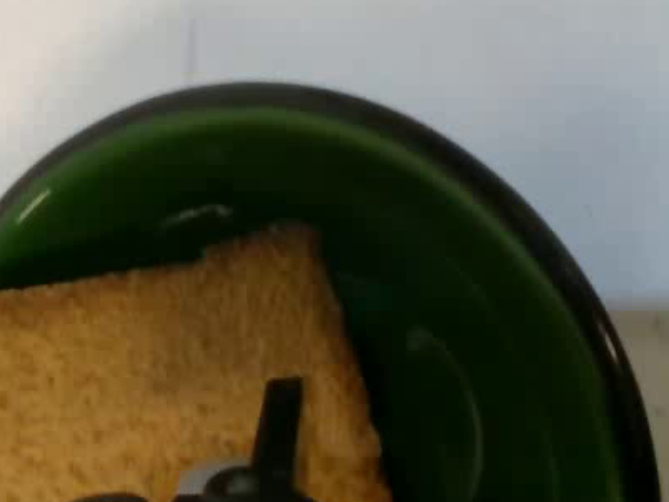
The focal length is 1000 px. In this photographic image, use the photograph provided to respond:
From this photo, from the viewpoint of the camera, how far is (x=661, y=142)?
219 mm

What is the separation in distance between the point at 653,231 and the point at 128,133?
0.374 ft

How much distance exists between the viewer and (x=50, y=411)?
0.198 metres

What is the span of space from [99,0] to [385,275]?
116 mm

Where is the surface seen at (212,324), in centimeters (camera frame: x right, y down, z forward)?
(-2.5, 1.5, 20.5)

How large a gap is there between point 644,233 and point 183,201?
0.101m

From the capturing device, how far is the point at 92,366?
0.201 meters

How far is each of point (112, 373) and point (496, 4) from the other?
121 mm

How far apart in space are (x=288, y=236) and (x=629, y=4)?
9.2 centimetres

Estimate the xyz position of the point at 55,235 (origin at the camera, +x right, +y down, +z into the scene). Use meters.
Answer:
(-0.060, -0.003, 0.218)

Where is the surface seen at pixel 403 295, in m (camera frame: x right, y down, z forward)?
(0.015, 0.010, 0.224)

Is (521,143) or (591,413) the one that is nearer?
(591,413)

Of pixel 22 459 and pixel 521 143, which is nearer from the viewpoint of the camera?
pixel 22 459

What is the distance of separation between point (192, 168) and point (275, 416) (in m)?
0.073

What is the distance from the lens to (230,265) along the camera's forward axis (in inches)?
8.32

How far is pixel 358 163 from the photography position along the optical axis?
203 mm

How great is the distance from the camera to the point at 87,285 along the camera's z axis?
8.21 inches

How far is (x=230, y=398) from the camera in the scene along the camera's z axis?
0.652 ft

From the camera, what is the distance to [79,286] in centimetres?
20.8

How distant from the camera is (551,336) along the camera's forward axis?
0.196m
